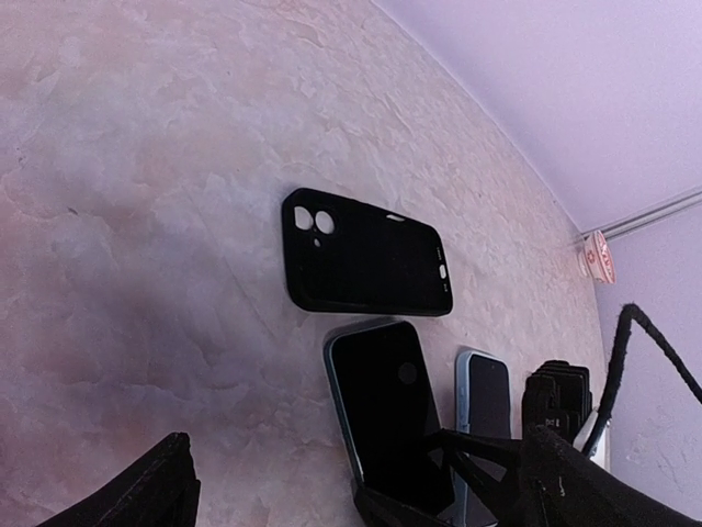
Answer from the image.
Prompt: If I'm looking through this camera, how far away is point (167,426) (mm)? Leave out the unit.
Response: 148

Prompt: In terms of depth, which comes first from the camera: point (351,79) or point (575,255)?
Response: point (351,79)

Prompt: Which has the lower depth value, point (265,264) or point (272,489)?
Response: point (272,489)

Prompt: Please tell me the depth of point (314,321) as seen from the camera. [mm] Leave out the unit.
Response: 222

